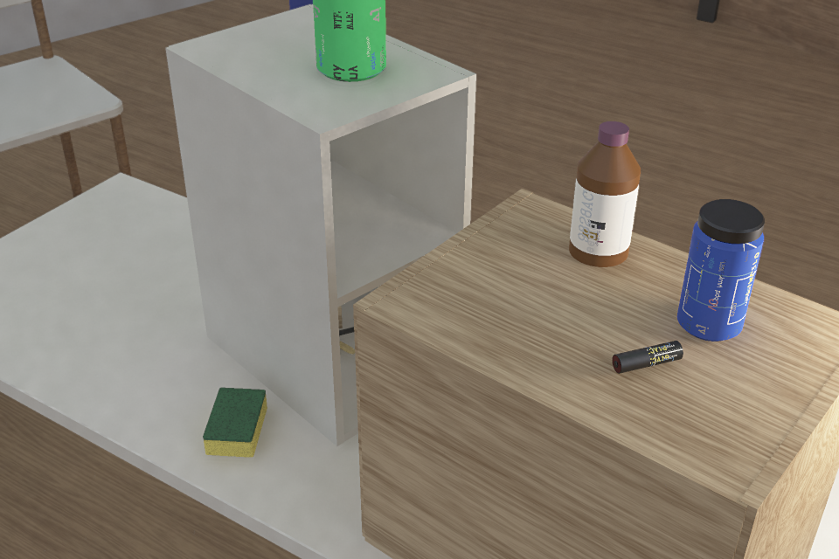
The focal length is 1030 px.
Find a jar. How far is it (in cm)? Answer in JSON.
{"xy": [721, 269], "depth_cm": 93.6}
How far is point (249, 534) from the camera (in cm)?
201.9
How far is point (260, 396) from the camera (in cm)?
138.7
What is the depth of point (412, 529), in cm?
114.9
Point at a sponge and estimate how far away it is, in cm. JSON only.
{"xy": [235, 422], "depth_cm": 134.5}
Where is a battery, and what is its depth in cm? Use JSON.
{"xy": [647, 356], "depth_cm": 94.6}
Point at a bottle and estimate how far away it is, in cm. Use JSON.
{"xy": [605, 199], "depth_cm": 104.5}
